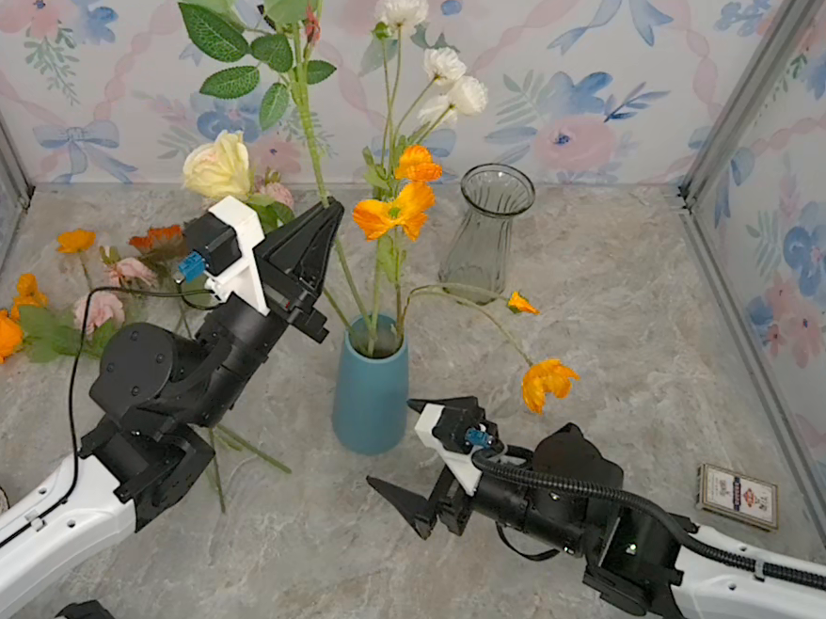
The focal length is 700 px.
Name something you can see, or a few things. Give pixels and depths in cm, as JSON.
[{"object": "white ranunculus flower stem", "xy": [443, 89], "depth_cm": 76.9}, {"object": "teal ceramic vase", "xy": [373, 362], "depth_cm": 77.4}, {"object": "orange ranunculus flower stem", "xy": [3, 332], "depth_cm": 99.6}, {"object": "clear glass vase", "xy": [474, 264], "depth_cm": 111.4}]
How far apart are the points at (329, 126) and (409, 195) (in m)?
0.555
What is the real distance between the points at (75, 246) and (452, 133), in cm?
64.8
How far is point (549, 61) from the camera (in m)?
1.078
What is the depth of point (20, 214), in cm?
126.1
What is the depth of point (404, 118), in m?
0.754
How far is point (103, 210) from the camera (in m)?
1.206
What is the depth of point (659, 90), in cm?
112.7
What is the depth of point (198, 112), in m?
1.147
